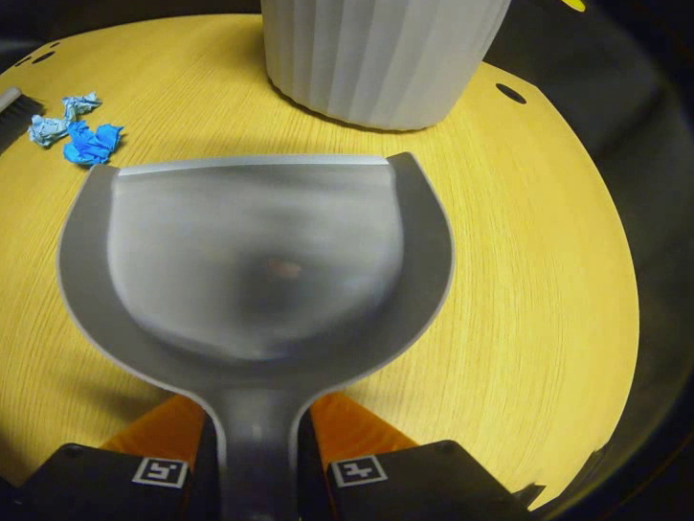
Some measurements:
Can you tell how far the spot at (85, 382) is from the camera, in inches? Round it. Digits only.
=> 4
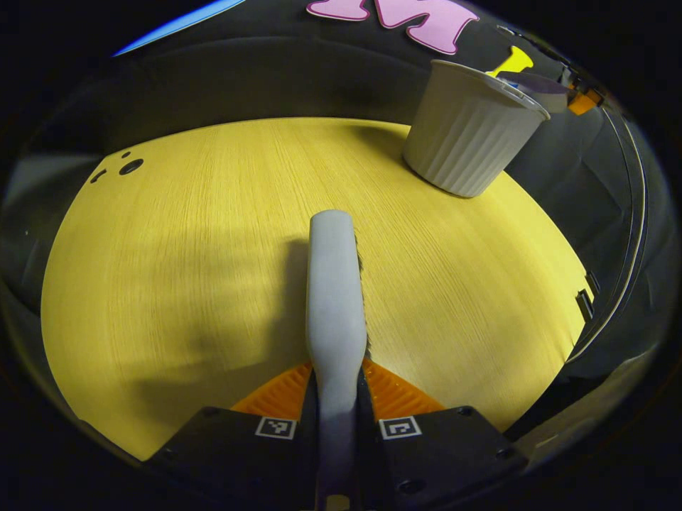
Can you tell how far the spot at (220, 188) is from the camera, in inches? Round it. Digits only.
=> 10
